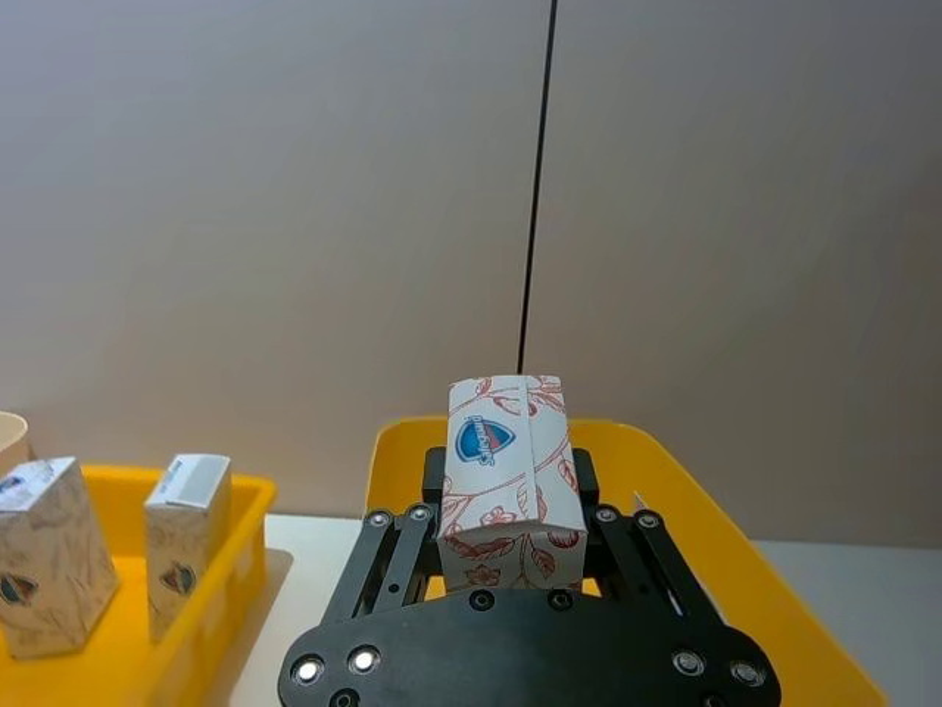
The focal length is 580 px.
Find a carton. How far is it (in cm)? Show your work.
Location: (511, 529)
Edges: (443, 483), (576, 480)
Apparent size = sqrt((576 - 443)**2 + (483 - 480)**2) = 133 px
Physical size ~ 3.4 cm
Distance from the camera = focal length * physical size / apparent size = 580 * 3.4 / 133 = 14.8 cm
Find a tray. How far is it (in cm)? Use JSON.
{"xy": [119, 669], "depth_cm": 33.7}
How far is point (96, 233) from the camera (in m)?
0.432
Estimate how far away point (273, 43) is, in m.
0.393
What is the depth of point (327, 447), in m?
0.486
